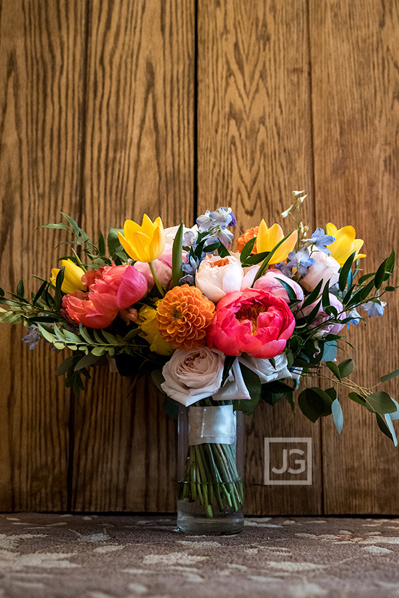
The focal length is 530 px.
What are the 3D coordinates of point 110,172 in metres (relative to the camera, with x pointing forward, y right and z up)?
(1.07, -0.18, 0.26)

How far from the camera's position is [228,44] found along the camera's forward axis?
43.3 inches

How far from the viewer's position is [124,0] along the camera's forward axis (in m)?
1.11

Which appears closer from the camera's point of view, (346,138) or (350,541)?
(350,541)

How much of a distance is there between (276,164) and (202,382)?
0.55 metres

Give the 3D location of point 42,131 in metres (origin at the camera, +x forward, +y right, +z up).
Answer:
(1.09, -0.32, 0.34)

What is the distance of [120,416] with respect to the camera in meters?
1.00

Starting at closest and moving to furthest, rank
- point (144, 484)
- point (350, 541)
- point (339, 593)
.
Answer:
point (339, 593)
point (350, 541)
point (144, 484)

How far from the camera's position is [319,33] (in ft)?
3.63

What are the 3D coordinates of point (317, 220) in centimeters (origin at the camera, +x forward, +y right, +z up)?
(105, 24, 16)

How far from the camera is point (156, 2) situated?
1.11 metres

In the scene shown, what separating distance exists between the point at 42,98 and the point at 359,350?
0.82 meters

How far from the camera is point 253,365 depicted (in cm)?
74

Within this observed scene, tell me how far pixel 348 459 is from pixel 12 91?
1.00m

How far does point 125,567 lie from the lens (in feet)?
1.94

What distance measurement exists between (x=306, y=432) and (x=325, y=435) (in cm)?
4

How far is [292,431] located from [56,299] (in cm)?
51

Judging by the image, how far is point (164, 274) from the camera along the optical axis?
2.53 feet

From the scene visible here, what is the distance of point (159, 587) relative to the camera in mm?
506

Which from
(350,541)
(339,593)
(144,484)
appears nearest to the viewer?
(339,593)

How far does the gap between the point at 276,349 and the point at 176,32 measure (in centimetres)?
76

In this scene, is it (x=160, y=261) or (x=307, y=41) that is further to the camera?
(x=307, y=41)
